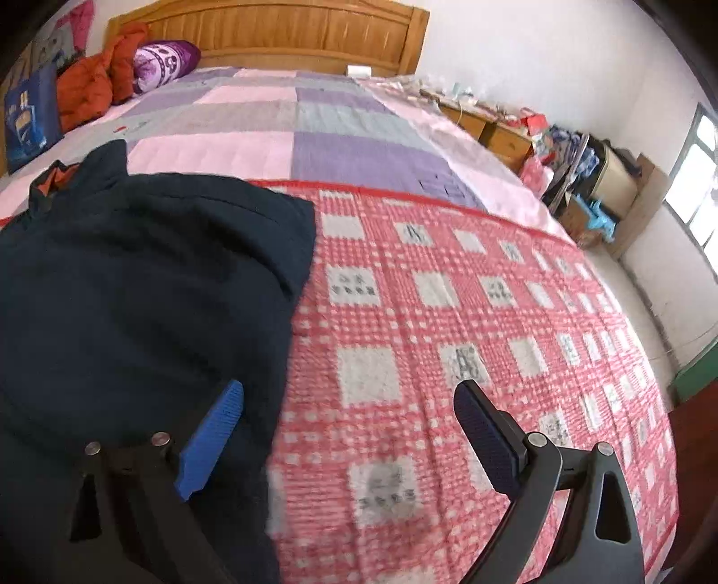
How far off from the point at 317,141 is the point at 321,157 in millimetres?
70

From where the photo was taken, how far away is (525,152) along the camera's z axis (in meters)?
1.51

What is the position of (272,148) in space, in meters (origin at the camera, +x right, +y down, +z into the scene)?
(-0.123, -0.241, 0.372)

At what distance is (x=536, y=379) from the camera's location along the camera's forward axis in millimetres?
196

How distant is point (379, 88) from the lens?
1053mm

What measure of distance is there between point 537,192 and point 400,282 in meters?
2.11

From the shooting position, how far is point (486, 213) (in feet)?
1.23

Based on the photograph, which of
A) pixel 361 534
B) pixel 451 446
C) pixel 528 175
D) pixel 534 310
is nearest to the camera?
pixel 361 534

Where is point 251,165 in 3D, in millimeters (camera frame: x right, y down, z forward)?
(-137, -189, 327)

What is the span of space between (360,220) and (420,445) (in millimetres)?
211

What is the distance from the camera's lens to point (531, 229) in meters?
0.40

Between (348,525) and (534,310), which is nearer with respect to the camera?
(348,525)

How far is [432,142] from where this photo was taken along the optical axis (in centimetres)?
57.6

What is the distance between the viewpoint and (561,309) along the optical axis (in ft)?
0.90

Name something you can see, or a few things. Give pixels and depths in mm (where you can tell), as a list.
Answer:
- wooden headboard (269, 35)
- purple pillow (165, 62)
- wooden nightstand (490, 130): 1343 mm
- jacket (134, 287)
- quilt (278, 117): 492 mm

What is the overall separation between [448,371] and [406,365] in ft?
0.11

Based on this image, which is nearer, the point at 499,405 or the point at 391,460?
the point at 391,460

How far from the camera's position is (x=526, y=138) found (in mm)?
1408
